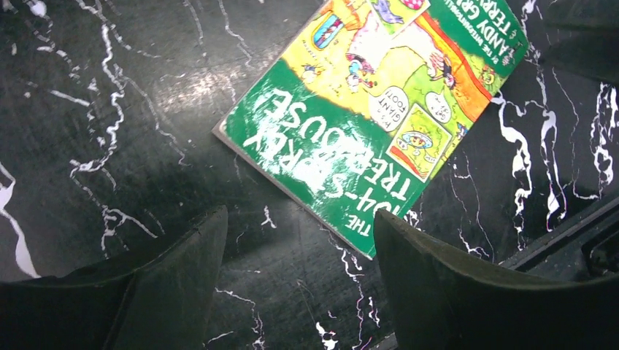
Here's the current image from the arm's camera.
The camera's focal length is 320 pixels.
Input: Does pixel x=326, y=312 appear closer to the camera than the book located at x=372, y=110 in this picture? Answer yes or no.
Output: No
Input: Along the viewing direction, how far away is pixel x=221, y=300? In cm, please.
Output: Roughly 20.3 cm
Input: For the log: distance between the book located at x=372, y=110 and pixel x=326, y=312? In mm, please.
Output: Roughly 146 mm
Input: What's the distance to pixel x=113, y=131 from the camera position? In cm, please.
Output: Roughly 17.2 cm
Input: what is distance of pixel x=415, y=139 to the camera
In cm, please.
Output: Roughly 20.6 cm
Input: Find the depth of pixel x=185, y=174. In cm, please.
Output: Roughly 18.7 cm
